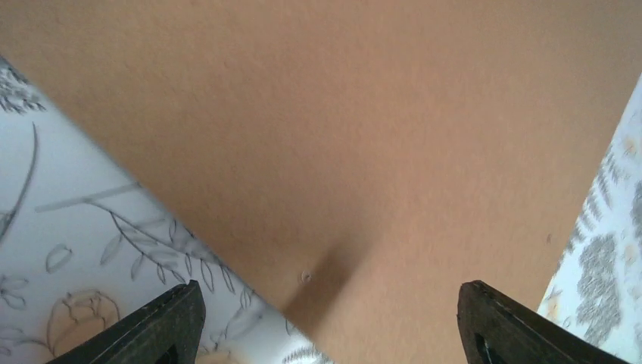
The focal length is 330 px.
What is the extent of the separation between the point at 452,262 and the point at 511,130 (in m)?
0.081

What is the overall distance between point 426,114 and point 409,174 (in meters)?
0.030

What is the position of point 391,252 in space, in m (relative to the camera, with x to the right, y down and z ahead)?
(0.028, 0.029, 0.132)

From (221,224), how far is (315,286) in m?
0.040

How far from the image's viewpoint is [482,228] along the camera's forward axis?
15.7 cm

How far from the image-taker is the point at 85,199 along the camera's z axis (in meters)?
0.089

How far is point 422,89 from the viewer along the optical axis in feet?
0.487

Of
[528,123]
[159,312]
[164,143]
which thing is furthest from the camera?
[528,123]

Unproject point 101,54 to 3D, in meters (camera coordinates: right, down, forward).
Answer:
(-0.064, -0.037, 0.094)

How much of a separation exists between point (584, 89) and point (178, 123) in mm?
246

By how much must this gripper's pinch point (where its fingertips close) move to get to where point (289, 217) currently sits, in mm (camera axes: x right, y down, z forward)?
(-13, -22, 20)

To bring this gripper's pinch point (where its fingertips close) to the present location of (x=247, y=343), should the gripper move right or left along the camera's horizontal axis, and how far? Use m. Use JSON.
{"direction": "left", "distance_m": 0.026}

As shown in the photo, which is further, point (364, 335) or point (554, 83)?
point (554, 83)

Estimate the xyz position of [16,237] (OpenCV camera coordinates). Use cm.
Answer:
(-7.8, 1.4, 8.2)

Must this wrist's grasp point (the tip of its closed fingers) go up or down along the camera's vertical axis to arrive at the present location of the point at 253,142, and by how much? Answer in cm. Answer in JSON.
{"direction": "up", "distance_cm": 4.7}

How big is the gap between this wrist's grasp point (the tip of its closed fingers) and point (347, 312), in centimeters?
3.1

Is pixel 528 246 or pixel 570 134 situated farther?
pixel 570 134

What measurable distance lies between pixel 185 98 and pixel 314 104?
0.045 meters

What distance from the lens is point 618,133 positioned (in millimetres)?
226

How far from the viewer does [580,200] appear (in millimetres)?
197

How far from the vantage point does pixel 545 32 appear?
0.649 feet

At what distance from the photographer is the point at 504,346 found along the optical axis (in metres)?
0.070

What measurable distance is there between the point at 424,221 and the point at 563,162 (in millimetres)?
115

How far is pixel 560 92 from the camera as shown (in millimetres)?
199

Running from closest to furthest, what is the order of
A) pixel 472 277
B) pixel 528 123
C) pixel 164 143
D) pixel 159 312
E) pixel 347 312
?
pixel 159 312, pixel 164 143, pixel 347 312, pixel 472 277, pixel 528 123

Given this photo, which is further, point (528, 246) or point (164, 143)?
point (528, 246)

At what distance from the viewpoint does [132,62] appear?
98 mm
